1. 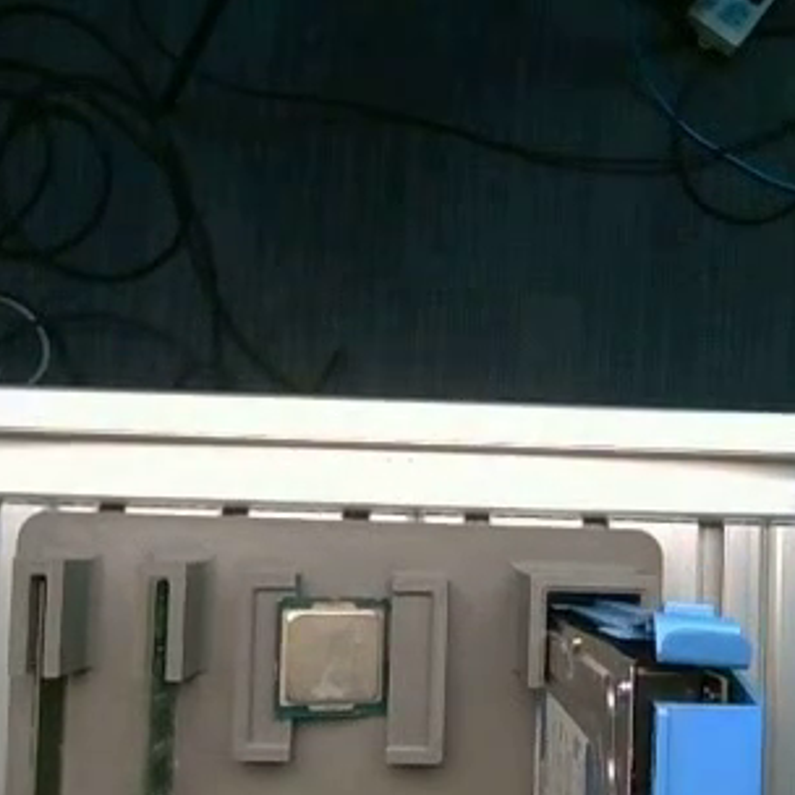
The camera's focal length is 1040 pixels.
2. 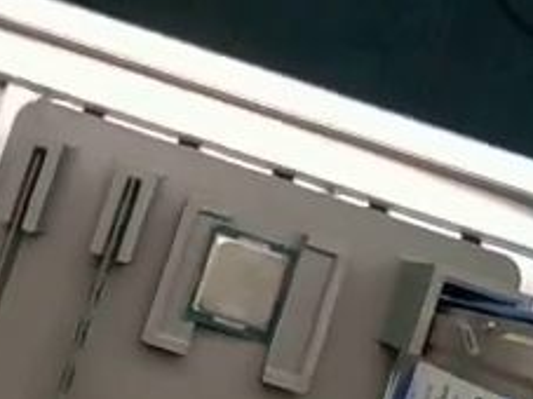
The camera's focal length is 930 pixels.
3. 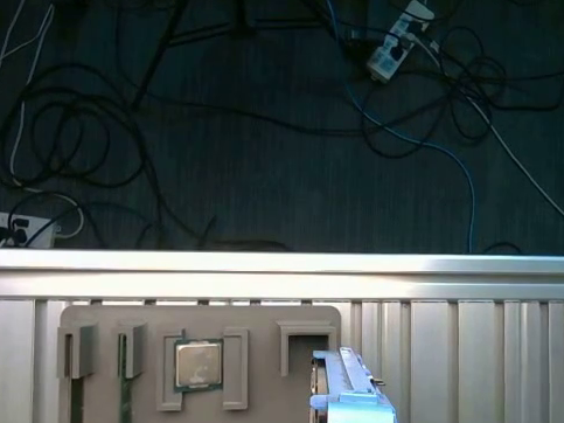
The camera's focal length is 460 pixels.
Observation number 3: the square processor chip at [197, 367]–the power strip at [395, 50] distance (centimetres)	115
